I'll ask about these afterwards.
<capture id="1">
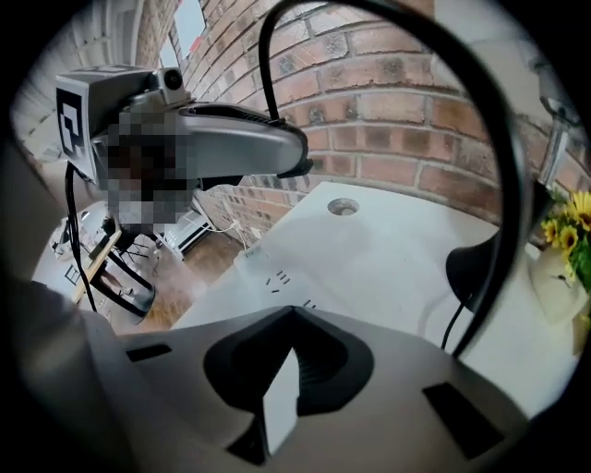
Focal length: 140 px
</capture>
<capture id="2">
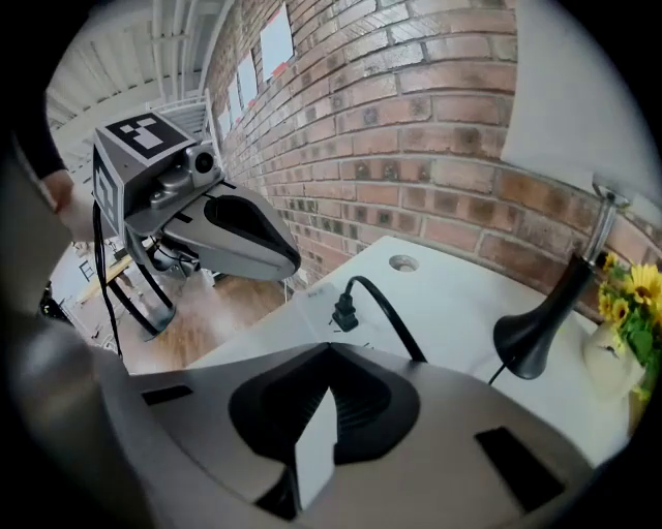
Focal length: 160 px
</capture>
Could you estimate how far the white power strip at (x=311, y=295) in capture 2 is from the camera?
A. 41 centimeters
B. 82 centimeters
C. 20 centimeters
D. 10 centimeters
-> C.
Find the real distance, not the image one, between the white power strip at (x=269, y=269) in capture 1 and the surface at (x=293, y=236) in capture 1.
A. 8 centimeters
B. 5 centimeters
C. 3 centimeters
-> A.
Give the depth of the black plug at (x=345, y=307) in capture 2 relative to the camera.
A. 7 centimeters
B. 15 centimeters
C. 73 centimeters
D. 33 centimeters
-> B.
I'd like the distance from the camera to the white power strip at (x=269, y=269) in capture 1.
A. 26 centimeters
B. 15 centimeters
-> B.
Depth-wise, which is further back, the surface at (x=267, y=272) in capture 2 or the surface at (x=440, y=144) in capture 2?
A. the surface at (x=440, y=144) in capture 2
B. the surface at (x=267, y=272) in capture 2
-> A.
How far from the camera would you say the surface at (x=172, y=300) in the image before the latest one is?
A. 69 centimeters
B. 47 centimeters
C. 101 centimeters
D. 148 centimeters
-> C.
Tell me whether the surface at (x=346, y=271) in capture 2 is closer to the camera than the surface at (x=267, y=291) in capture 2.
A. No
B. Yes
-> B.
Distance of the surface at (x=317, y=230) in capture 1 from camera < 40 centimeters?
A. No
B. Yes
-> B.
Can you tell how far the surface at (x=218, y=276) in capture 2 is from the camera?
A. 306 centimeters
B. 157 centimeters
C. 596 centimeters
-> B.
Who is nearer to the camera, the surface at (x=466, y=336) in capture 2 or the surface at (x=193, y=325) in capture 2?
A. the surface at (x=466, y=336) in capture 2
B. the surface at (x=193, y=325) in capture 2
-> A.
